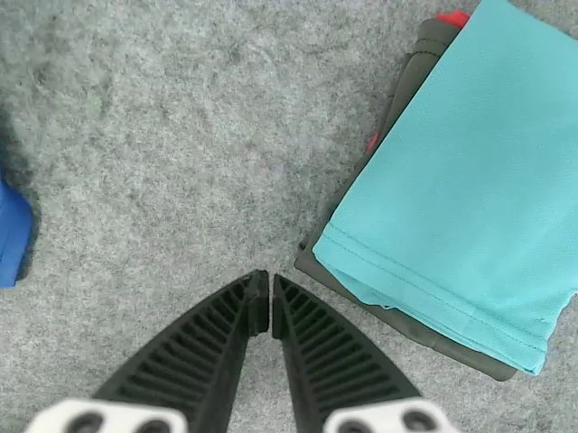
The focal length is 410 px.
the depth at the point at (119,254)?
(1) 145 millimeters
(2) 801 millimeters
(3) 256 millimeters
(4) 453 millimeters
3
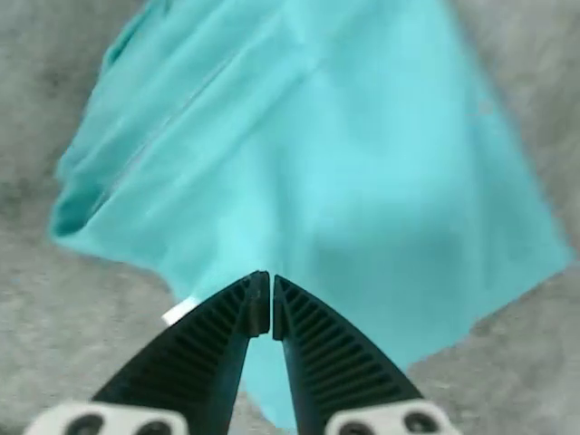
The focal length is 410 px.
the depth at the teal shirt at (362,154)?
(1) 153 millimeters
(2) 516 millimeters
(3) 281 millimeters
1
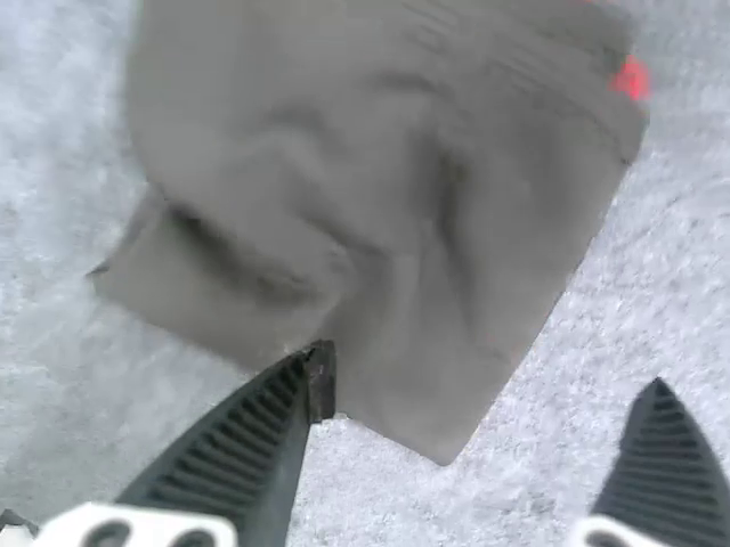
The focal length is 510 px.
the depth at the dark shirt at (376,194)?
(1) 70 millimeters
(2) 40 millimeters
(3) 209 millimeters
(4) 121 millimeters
3
